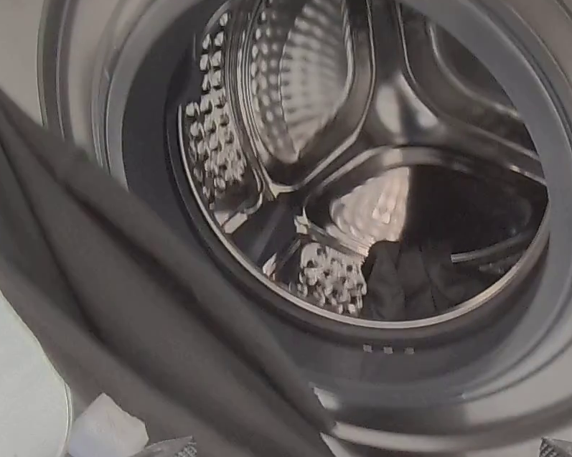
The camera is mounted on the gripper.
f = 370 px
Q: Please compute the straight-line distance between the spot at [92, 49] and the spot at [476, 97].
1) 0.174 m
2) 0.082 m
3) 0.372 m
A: 3
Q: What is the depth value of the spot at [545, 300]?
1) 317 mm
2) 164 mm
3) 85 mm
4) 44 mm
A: 2
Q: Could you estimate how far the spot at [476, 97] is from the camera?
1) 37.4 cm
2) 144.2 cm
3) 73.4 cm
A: 1
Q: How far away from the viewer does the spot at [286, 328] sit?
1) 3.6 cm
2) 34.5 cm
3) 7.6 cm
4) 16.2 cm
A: 2
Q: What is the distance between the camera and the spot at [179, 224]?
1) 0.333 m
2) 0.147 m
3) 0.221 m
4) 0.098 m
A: 1
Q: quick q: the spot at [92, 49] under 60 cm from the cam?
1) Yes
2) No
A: 1
